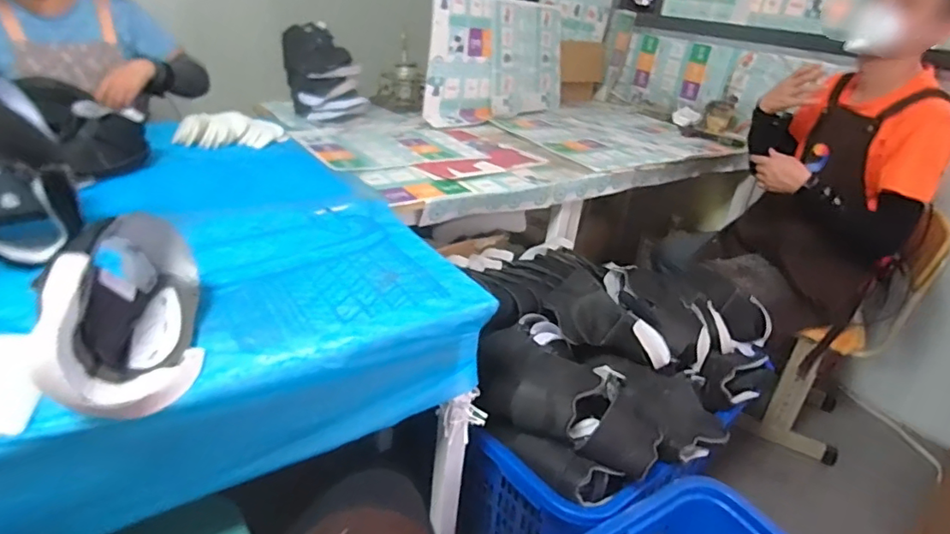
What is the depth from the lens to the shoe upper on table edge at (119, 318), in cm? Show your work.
Opposite edges: (120, 215), (119, 419)
Real span across the view ≈ 23.4 cm
Span in the image = sqrt((120 - 119)^2 + (419 - 215)^2) = 204 px
Focal length ≈ 530 px
Depth = focal length * real span / span in the image = 530 * 23.4 / 204 = 60.8 cm
